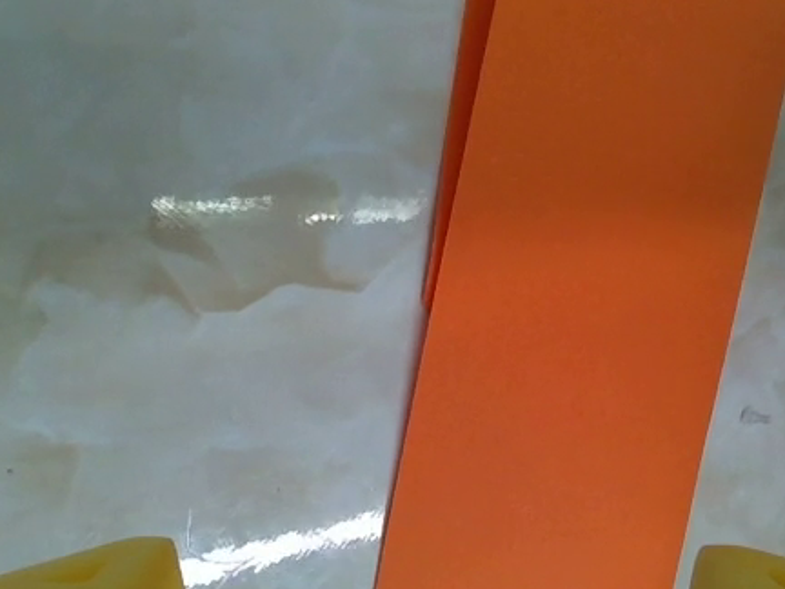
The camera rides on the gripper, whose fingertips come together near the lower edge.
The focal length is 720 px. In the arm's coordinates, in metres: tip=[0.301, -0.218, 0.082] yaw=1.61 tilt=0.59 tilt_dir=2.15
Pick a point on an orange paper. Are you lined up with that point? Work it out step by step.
Orange paper: pixel (644, 37)
Where the gripper would land: (275, 428)
Offset right in the picture: about 0.096 m
Offset up in the picture: about 0.089 m
Picture right, in the arm's axes = (cos(yaw), sin(yaw)) = (cos(1.61), sin(1.61)) = (-0.039, 0.999)
Picture up, in the arm's axes = (-sin(yaw), cos(yaw)) = (-0.999, -0.039)
Move = offset right * picture right + offset up * picture up = 0.096 * (-0.039, 0.999) + 0.089 * (-0.999, -0.039) = (-0.093, 0.092) m
Target = tip + move = (0.301, -0.218) + (-0.093, 0.092) = (0.208, -0.126) m
Distance to move = sqrt((-0.093)^2 + 0.092^2) = 0.131 m
Lined up (within 0.02 m)? 0.131 >= 0.02, so no
